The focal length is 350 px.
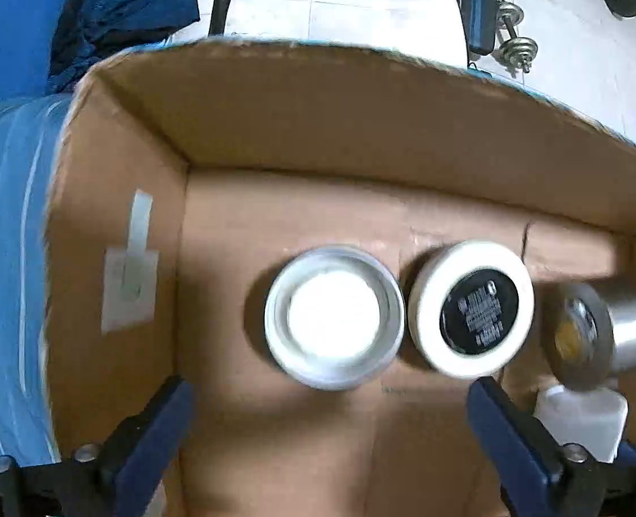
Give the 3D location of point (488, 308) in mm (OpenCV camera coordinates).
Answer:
(94, 27, 175)

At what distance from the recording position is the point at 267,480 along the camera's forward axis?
0.192 metres

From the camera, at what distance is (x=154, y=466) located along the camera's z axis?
2.91 inches

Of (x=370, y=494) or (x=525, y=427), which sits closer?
(x=525, y=427)

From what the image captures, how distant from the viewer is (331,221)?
0.190 metres

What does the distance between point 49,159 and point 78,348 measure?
17.0cm

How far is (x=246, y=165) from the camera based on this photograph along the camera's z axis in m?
0.180

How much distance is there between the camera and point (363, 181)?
19.1 cm

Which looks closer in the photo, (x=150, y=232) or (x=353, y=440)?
(x=150, y=232)

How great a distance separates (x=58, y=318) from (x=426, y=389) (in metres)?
0.195

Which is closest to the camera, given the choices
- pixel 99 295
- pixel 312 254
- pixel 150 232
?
pixel 99 295

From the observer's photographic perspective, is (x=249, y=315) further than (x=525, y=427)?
Yes

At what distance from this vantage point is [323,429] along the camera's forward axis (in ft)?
0.636

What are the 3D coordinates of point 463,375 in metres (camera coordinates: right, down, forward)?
(0.080, 0.064, 0.174)

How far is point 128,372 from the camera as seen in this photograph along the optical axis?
5.04 inches

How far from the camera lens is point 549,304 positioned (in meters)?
0.188

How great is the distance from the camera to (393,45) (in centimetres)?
49.5

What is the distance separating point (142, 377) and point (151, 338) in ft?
0.064

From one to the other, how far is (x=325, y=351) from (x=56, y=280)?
131 mm

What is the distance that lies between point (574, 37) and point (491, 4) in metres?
0.587

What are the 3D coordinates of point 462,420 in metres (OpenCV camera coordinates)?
(0.095, 0.107, 0.200)

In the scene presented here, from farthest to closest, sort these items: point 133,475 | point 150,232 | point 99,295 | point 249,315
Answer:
point 249,315 → point 150,232 → point 99,295 → point 133,475

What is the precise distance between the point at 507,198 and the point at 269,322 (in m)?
0.151
